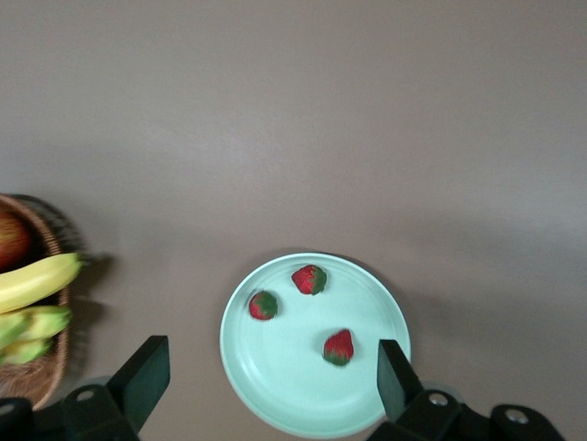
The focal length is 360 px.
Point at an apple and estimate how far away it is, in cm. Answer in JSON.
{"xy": [15, 234], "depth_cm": 39.2}
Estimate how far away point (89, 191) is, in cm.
41.8
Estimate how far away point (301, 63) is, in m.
0.366
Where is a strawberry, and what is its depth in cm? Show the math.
Position in the image: (308, 277)
Endpoints: (297, 286), (325, 272)
Apparent size = √((325 - 297)² + (286 - 272)²) = 31 px
Real size ≈ 3.1 cm
Distance from the camera = focal length × real size / apparent size = 360 × 3.1 / 31 = 36.0 cm
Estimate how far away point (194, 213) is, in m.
0.401
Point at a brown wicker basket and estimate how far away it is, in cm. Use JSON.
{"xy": [33, 380], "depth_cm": 44.6}
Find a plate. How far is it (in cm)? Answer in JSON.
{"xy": [308, 397], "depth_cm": 39.2}
